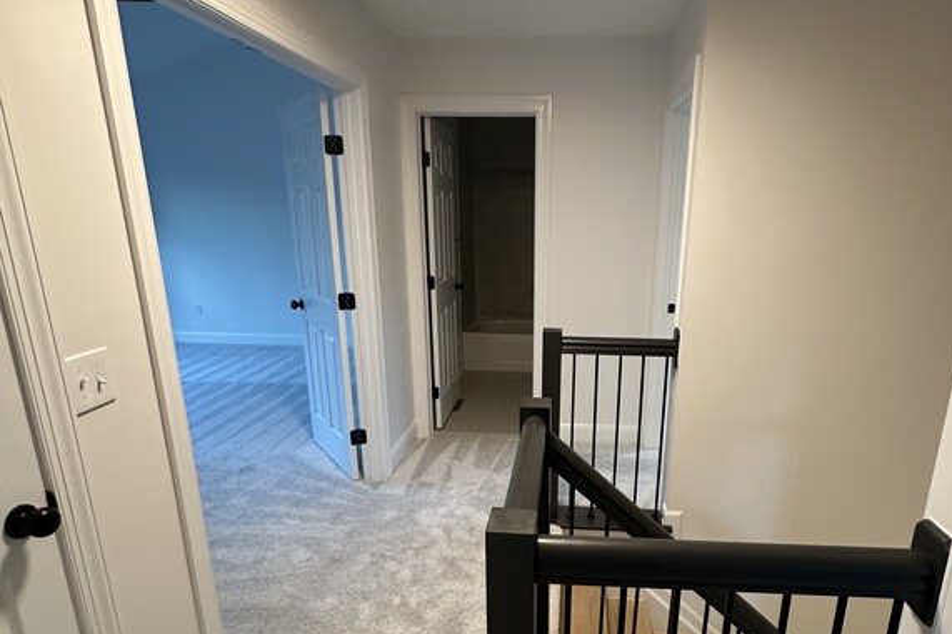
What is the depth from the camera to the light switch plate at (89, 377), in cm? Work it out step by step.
Opposite edges: (83, 352), (95, 411)
True span parallel to the image plane ≈ 12.9 cm
Apparent span = √((95 - 83)² + (411 - 352)²) = 60 px
Focal length ≈ 550 px
Depth = focal length · true span / apparent span = 550 · 12.9 / 60 = 118.2 cm
